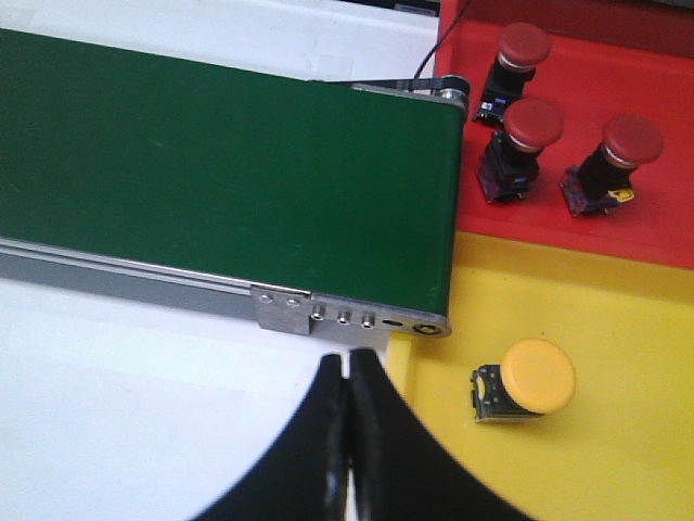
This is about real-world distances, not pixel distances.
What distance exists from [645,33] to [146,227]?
1.463 feet

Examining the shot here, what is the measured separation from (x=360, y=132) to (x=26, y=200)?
201mm

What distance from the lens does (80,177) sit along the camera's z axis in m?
0.316

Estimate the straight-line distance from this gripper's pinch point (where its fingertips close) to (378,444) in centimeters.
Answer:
3.9

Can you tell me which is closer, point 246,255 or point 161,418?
point 246,255

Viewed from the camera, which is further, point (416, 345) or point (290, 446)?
point (416, 345)

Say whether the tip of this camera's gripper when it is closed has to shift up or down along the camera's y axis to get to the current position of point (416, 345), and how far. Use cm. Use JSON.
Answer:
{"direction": "down", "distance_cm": 3.2}

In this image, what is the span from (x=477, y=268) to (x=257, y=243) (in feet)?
0.536

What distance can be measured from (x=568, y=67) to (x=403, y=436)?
0.471m

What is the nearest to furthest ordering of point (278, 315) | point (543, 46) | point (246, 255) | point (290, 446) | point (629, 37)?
point (290, 446) < point (246, 255) < point (278, 315) < point (543, 46) < point (629, 37)

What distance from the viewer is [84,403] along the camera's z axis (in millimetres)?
328

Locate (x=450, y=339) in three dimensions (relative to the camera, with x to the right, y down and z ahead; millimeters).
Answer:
(71, 60, 355)

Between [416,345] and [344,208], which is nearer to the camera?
[344,208]

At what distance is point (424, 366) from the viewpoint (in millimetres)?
346

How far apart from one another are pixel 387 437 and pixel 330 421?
1.0 centimetres

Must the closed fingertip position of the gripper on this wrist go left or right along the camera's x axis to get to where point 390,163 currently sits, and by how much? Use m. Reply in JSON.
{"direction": "right", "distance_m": 0.027}

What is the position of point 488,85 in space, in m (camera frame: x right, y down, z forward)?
(0.111, -0.124, 0.411)

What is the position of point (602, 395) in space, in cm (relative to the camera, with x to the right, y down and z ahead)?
(16.5, 9.4, 34.4)

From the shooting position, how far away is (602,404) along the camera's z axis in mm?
342

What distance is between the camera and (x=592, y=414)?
0.338m

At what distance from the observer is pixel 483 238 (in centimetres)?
35.9

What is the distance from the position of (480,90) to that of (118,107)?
0.942 ft

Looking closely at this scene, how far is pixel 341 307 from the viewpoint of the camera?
0.294 m

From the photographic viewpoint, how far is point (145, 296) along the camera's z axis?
36.1 centimetres

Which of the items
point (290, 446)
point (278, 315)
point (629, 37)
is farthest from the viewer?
point (629, 37)

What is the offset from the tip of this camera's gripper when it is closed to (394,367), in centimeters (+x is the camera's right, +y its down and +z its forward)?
(2.7, 3.9, 20.0)

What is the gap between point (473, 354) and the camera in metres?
0.351
